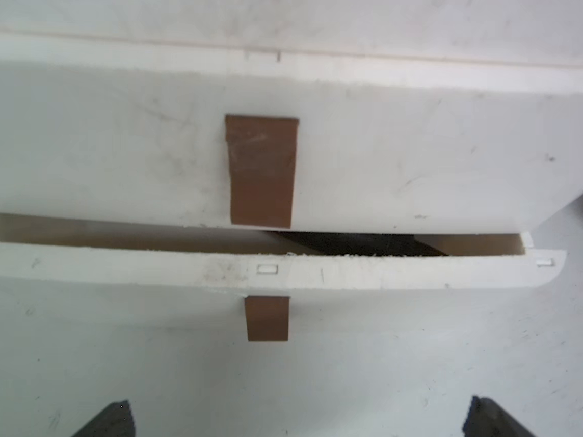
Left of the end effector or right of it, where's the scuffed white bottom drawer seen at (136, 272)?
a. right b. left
b.
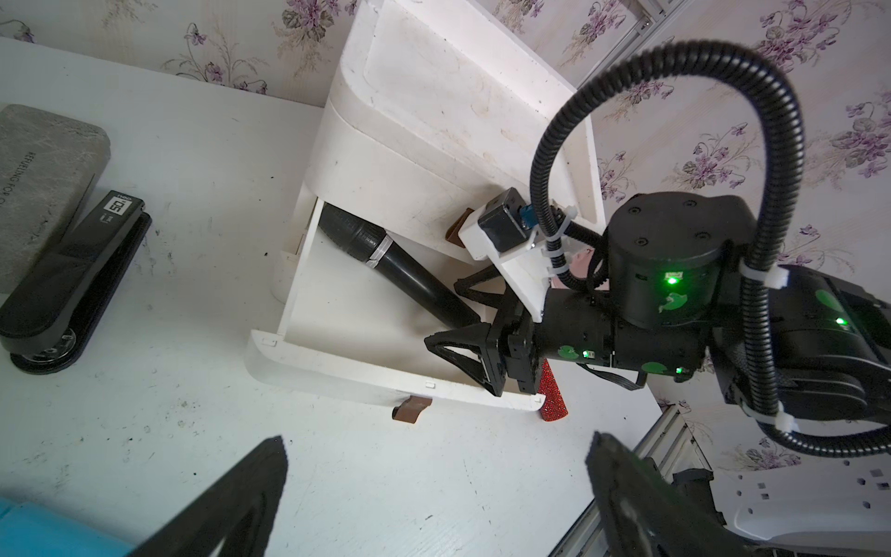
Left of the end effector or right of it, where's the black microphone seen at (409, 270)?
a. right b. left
b.
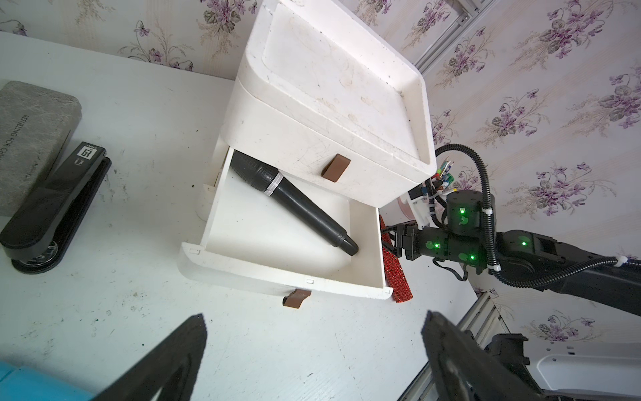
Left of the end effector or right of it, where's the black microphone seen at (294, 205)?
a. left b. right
a.
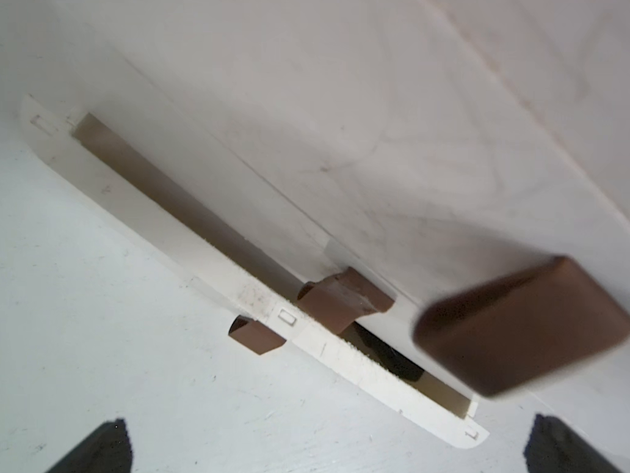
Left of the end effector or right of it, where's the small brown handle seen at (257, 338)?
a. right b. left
b.
